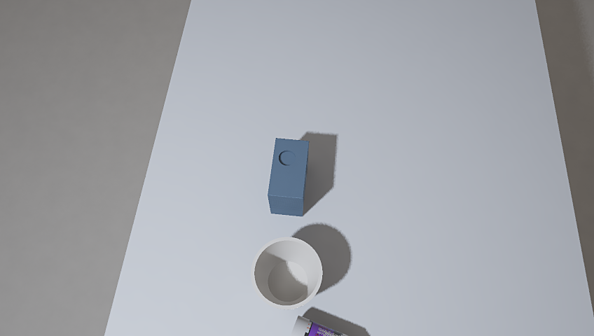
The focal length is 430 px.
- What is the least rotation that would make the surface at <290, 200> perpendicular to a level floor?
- 1°
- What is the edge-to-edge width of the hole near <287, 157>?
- 2.3 cm
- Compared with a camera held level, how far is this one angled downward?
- 66°
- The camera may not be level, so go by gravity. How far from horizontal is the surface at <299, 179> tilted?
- 0°
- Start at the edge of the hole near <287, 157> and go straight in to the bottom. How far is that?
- 0.5 cm
